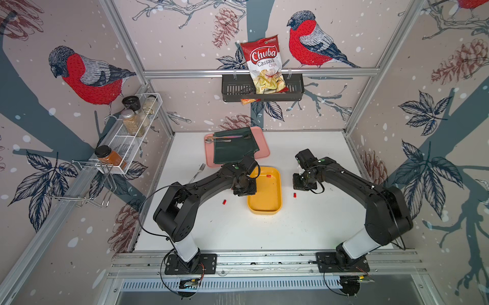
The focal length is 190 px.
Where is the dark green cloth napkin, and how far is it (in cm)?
(223, 151), 112.2 cm
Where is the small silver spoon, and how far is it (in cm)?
(208, 140), 116.0 cm
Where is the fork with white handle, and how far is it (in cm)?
(201, 168), 105.2 cm
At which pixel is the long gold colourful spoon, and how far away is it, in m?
(209, 136), 1.196 m
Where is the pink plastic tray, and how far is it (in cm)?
(263, 151), 111.1 cm
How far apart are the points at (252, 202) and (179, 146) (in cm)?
60.0
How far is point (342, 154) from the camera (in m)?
1.113
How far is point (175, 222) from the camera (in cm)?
46.4
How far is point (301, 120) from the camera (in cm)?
124.4
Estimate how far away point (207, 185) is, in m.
0.534
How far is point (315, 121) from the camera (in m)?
1.240
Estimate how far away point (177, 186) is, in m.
0.486
